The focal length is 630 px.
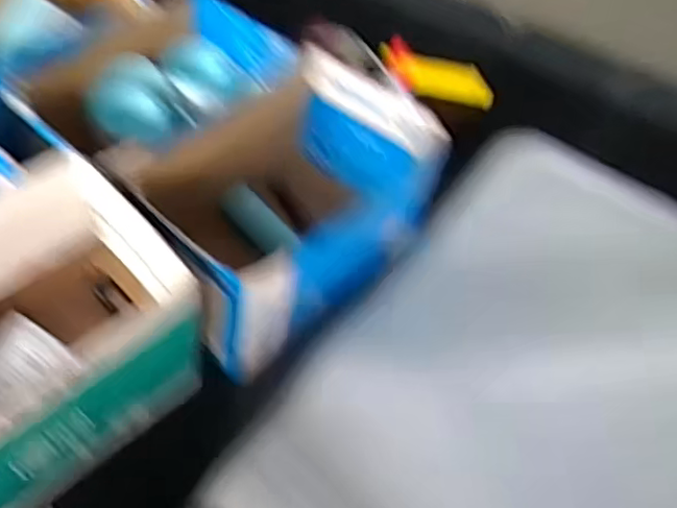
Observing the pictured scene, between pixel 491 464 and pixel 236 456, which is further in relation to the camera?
pixel 491 464

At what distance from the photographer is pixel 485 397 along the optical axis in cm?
78.9

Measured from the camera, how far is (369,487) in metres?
0.776

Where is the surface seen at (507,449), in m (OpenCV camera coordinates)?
(0.178, 0.211, 0.740)

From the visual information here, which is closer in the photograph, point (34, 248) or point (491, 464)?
point (34, 248)

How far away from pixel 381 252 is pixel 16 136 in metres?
0.412

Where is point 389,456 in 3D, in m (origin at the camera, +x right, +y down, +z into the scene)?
(0.057, 0.247, 0.808)

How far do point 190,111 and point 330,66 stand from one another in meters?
0.166

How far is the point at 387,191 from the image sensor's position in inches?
27.65

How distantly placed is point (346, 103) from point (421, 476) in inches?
17.09

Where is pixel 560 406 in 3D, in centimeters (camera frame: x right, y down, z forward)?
(22.9, 16.0, 72.8)

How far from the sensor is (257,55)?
2.397ft

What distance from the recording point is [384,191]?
2.320 feet

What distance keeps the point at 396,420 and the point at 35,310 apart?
18.26 inches

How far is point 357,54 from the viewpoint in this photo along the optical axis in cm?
87.5

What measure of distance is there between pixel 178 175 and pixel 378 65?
39.7 centimetres

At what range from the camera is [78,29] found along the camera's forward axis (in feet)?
2.328

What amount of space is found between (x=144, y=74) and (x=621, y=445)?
613 millimetres

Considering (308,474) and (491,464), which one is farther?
(491,464)

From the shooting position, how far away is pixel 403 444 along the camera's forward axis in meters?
0.812

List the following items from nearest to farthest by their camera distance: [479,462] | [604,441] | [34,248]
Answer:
[34,248] → [604,441] → [479,462]

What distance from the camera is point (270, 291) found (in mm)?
530

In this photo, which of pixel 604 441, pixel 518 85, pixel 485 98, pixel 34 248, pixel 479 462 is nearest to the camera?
pixel 34 248
